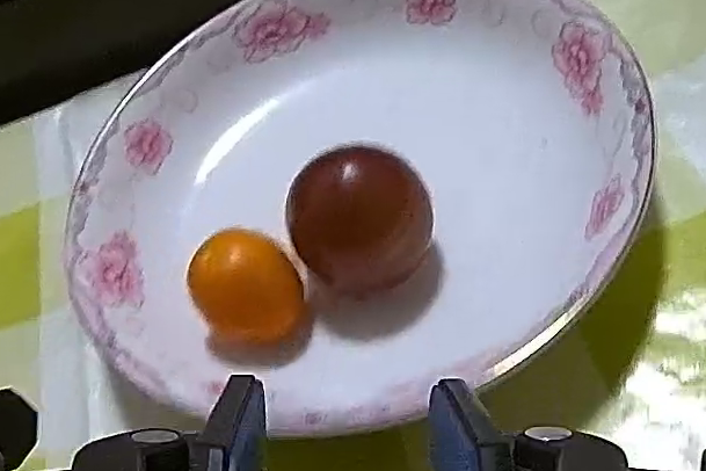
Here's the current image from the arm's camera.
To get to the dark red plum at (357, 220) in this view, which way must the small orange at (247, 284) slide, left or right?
right
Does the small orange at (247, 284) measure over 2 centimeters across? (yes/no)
Yes
